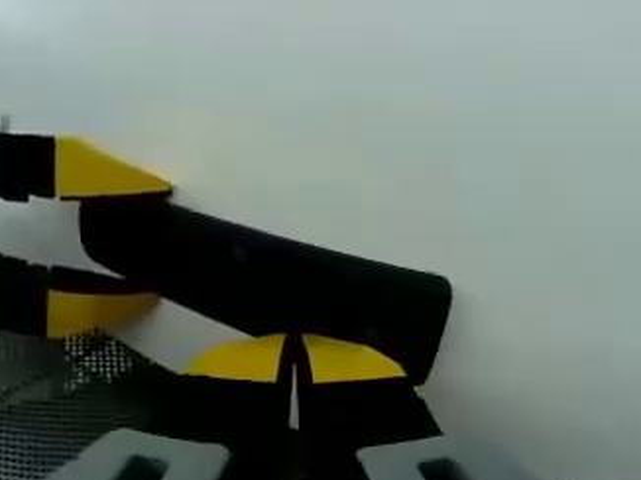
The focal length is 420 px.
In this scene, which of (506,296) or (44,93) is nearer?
(506,296)

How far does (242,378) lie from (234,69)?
0.372ft

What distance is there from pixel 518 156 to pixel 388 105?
46mm

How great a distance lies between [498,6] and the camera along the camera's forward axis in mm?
111

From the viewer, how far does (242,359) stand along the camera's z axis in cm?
9.7

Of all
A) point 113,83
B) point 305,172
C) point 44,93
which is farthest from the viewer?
point 44,93

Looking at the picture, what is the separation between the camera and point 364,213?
0.136 meters

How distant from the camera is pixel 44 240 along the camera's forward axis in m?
0.197

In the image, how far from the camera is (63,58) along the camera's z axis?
0.183m

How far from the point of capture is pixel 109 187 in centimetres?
13.8

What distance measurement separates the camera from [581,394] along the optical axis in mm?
117

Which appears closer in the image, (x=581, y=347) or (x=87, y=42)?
(x=581, y=347)

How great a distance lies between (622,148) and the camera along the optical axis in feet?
0.342

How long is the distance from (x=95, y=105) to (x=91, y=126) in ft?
0.036

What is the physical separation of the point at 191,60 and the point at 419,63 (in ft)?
0.305

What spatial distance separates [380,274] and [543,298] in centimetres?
5.4

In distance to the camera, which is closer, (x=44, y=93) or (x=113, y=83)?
(x=113, y=83)

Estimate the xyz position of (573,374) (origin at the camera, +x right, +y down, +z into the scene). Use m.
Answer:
(0.085, 0.051, 0.118)

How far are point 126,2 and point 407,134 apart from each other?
0.152 meters

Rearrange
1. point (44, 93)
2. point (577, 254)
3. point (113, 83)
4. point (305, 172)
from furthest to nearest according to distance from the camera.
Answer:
point (44, 93) → point (113, 83) → point (305, 172) → point (577, 254)

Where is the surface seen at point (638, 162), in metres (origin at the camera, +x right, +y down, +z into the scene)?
(0.102, -0.018, 0.103)

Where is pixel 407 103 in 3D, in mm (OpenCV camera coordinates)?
(29, -43, 126)

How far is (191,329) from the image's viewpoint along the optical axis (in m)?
0.165
